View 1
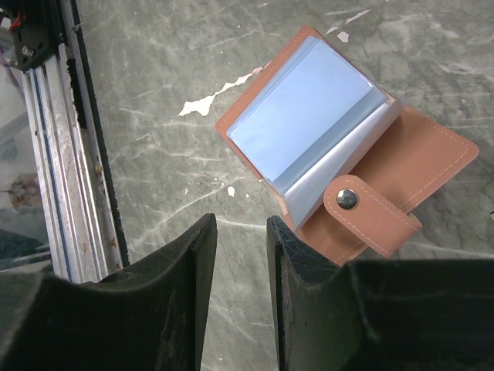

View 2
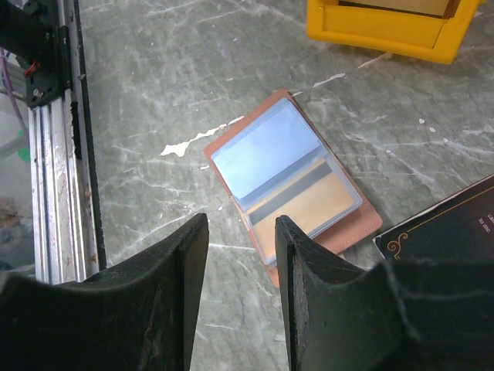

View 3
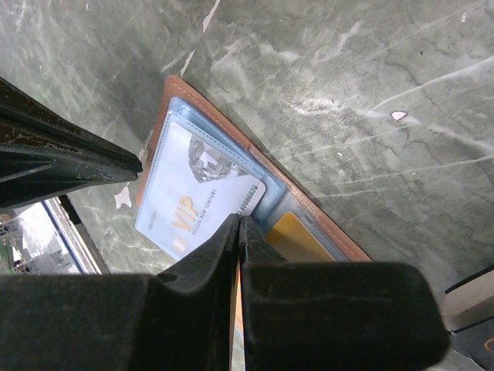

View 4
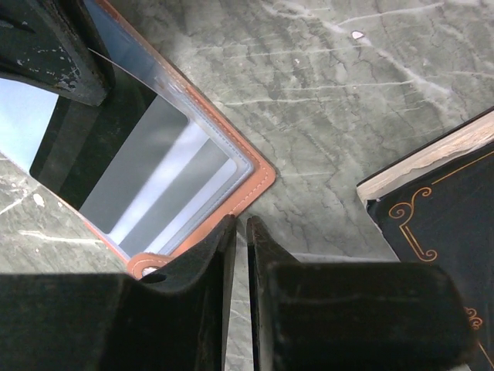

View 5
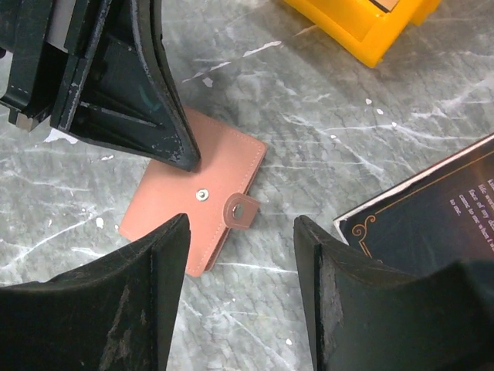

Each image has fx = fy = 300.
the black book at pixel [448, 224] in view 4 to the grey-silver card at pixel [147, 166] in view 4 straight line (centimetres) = 13.4
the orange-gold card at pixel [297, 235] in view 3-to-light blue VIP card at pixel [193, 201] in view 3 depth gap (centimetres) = 2.8
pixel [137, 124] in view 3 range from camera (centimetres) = 19.9
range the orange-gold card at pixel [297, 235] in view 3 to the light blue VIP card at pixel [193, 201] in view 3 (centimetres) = 5.9
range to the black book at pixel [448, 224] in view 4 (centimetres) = 11.4
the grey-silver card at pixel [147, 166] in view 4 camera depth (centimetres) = 15.1
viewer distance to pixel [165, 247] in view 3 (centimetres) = 18.9
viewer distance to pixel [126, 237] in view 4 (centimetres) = 16.8
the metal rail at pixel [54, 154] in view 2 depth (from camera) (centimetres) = 42.6
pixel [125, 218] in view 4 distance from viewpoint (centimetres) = 16.4
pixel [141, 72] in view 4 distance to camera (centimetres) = 13.9
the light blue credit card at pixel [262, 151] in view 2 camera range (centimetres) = 28.8
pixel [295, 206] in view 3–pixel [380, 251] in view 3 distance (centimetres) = 3.7
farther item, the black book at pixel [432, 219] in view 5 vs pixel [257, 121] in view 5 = pixel [257, 121] in view 5
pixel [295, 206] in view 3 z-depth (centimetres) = 13.0
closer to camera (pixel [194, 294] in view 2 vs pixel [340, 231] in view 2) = pixel [194, 294] in view 2
